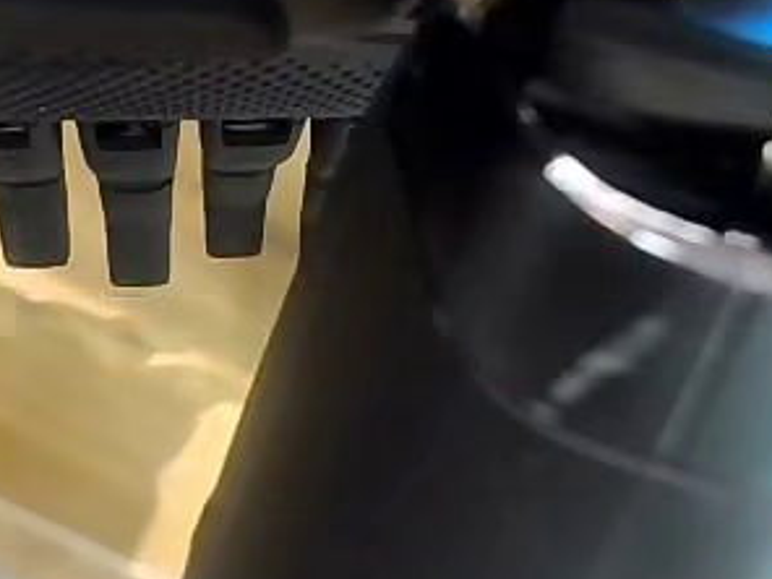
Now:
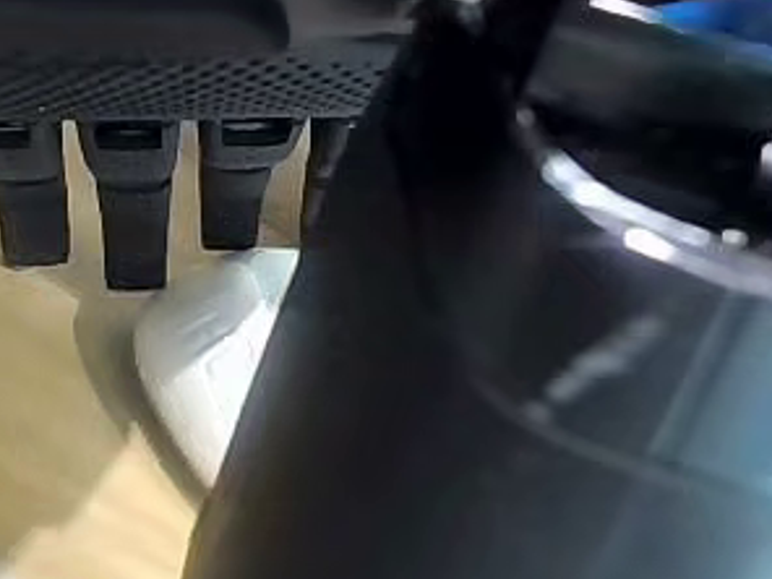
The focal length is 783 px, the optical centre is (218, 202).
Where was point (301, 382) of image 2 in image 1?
on the gripper
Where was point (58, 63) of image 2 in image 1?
on the gripper
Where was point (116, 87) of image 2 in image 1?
on the gripper
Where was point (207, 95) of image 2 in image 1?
on the gripper
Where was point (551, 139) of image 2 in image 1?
on the gripper
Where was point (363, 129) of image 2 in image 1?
on the gripper
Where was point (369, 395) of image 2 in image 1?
on the gripper
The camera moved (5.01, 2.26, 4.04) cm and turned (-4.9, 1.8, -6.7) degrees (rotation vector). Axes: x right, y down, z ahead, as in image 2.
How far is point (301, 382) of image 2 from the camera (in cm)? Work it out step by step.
Same point in image 1: it moves with the camera, so can't triangulate
Depth by eye ~ 7.0 cm
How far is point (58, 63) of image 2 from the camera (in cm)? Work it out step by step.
Same point in image 1: it moves with the camera, so can't triangulate
Depth by eye ~ 7.8 cm
